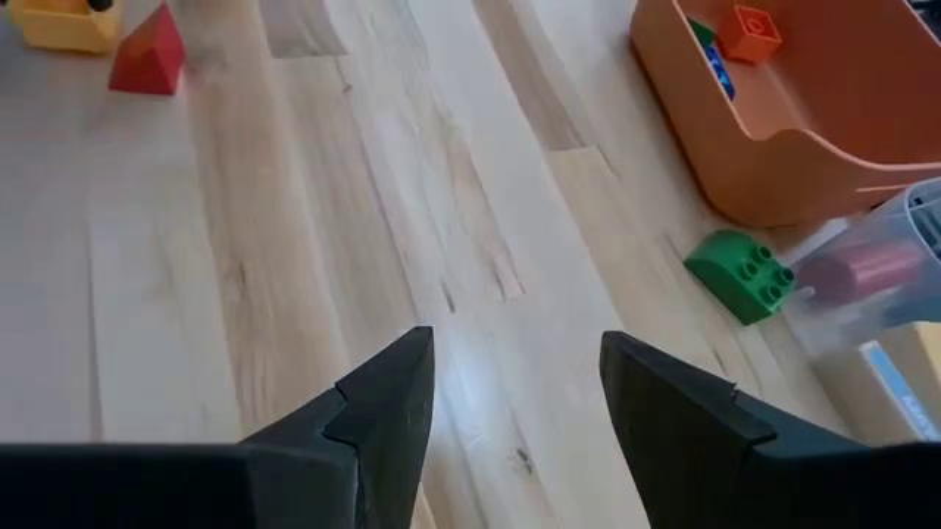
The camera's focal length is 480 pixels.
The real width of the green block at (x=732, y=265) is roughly 50 millimeters.
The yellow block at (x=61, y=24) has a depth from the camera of 216 millimeters.
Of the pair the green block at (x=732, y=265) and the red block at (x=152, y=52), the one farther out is the green block.
